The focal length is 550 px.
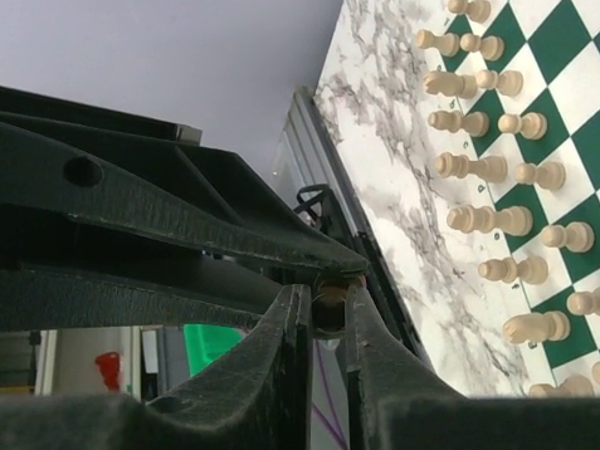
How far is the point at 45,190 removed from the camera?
14.9 centimetres

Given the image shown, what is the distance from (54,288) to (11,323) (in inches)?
0.58

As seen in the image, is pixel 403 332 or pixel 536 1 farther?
pixel 403 332

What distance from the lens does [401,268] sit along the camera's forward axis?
0.469 metres

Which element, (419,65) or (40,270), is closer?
(40,270)

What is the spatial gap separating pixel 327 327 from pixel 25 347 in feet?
7.729

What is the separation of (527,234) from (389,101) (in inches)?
8.74

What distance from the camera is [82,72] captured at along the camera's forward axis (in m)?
0.674

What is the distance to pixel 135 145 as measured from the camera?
178 millimetres

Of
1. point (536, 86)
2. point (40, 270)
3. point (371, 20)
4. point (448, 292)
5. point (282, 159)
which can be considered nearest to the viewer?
point (40, 270)

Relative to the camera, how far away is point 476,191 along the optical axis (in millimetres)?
373

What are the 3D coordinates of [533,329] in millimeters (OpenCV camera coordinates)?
(126, 57, 283)

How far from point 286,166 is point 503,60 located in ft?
1.519

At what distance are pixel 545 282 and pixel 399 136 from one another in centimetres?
21.4

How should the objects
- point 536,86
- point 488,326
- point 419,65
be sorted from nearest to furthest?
1. point 536,86
2. point 488,326
3. point 419,65

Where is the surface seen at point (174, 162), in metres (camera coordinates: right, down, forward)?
(-0.041, -0.021, 0.186)

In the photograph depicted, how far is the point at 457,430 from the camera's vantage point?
3.2cm

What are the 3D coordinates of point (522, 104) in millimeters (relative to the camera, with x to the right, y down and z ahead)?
(139, -75, 328)

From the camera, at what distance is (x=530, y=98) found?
0.321 meters

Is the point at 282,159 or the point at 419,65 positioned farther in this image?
the point at 282,159

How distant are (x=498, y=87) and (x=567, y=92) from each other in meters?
0.048

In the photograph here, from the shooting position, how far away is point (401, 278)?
18.44 inches

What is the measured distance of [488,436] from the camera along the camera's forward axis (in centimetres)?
3.1
